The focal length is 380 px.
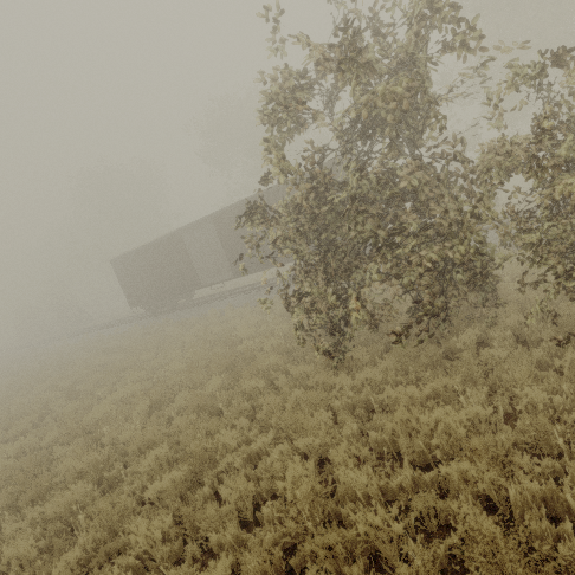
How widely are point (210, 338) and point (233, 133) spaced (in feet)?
103

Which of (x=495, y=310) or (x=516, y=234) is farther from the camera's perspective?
(x=495, y=310)

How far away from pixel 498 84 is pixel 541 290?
194 inches

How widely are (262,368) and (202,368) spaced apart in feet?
11.8

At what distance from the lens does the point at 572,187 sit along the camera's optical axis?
171 inches

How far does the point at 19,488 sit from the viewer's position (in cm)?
819

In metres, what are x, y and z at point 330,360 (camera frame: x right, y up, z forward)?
(0.99, -1.62, 8.54)

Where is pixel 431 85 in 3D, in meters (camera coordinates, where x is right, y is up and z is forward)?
(2.28, 3.20, 5.72)

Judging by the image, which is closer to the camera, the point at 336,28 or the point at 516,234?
the point at 336,28

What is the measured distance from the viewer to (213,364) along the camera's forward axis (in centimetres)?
1130

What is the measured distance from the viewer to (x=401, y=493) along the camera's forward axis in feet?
15.3

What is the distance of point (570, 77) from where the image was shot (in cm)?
459

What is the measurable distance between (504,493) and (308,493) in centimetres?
219

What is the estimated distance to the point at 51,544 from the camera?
6.17 metres

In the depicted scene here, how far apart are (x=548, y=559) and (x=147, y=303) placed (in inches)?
1024

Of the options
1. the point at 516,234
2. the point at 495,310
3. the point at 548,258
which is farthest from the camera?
the point at 495,310

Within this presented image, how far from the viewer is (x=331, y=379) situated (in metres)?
7.72

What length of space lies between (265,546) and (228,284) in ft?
94.1

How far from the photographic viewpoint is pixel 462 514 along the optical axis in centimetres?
358

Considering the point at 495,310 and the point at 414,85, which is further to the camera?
the point at 495,310

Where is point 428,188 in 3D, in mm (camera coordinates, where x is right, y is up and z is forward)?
(2353, 1641, 6065)

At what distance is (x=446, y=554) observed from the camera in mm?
3813

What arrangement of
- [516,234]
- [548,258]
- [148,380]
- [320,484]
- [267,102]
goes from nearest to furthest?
1. [320,484]
2. [548,258]
3. [516,234]
4. [267,102]
5. [148,380]
